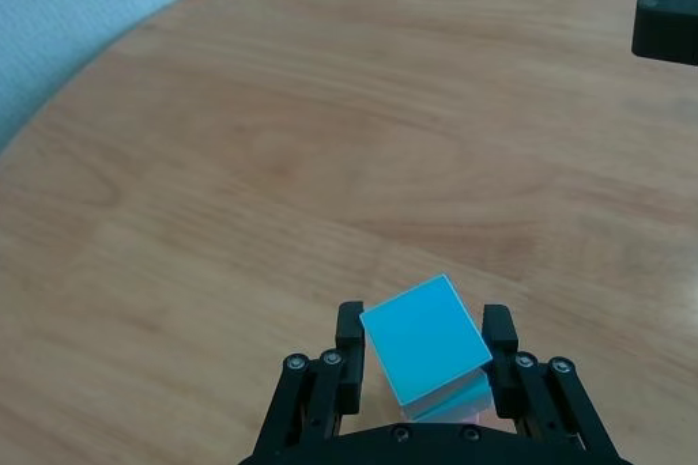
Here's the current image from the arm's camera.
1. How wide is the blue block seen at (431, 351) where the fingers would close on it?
2.9 cm
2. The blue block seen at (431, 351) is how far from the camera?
15.1 cm
